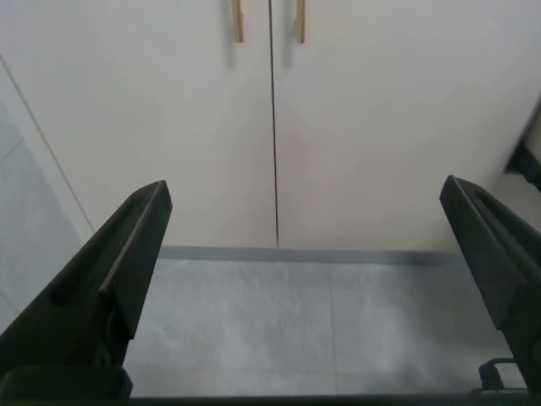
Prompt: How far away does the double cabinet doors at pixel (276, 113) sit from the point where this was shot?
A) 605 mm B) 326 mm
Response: A

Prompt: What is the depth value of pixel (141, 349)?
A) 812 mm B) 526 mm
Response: A

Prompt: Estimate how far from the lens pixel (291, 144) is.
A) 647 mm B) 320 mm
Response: A

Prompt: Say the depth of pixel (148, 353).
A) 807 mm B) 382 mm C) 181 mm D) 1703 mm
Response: A

